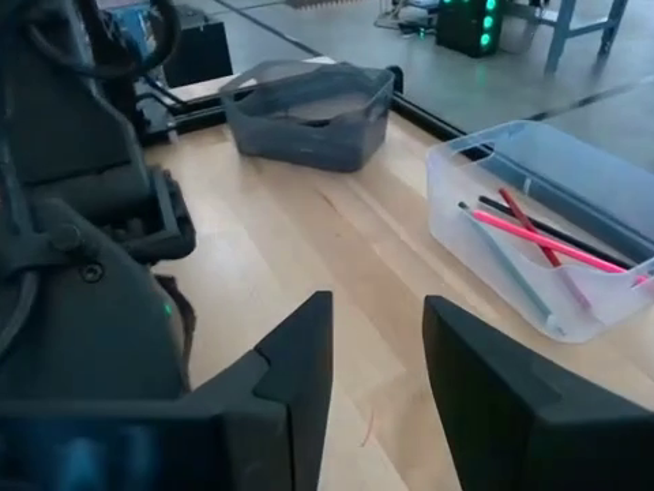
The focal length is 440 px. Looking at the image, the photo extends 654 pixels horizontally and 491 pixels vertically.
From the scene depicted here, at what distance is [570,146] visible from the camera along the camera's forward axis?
41.5 centimetres

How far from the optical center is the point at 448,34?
3.356 meters

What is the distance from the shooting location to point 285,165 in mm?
550

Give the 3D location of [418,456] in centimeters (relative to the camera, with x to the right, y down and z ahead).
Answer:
(5.7, 13.1, 27.4)

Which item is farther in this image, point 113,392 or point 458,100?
point 458,100

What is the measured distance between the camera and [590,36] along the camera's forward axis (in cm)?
339.9

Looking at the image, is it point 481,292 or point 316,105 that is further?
point 316,105

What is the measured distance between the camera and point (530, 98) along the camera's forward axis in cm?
262.6

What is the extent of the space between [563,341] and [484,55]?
3.430 metres

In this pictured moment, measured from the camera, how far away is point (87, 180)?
0.156 m

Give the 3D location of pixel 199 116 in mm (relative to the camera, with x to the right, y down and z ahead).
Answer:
(-183, -185, 633)

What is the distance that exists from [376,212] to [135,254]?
33.9 cm

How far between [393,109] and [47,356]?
23.73 inches

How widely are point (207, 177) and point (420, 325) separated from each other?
321 mm

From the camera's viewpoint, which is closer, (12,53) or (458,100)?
(12,53)

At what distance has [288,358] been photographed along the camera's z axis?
7.3 cm

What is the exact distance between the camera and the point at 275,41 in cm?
362.2
